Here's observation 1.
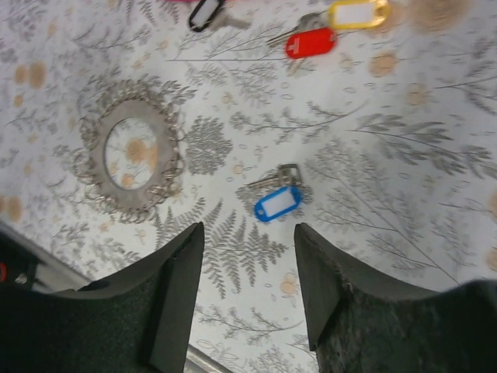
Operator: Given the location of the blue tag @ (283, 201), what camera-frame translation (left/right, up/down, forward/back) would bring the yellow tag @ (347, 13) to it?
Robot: Left by 5.1 cm / down by 15.8 cm / forward by 2.8 cm
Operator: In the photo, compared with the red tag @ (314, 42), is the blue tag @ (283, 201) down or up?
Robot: Down
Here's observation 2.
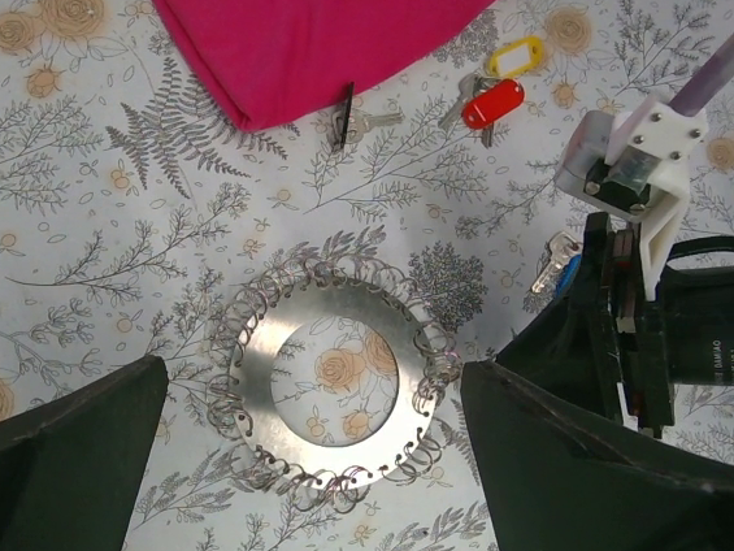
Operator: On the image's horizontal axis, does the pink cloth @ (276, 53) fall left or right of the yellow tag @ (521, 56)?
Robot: Left
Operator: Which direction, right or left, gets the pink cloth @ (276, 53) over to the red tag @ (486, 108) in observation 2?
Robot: Right
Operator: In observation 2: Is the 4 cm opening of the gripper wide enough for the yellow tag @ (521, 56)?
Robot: Yes
